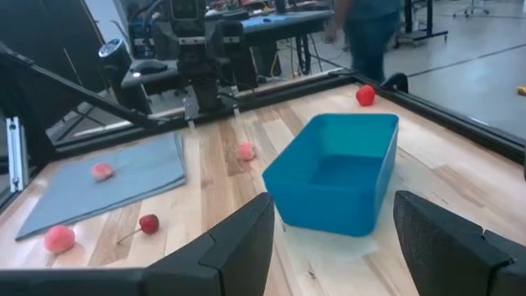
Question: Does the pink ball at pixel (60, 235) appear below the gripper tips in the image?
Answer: Yes.

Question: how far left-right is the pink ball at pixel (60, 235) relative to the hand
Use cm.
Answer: 31.6 cm to the left, approximately.

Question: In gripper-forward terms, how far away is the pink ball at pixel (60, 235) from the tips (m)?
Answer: Still 0.223 m.

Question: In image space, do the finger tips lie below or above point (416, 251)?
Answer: In the camera image, the finger tips are above point (416, 251).

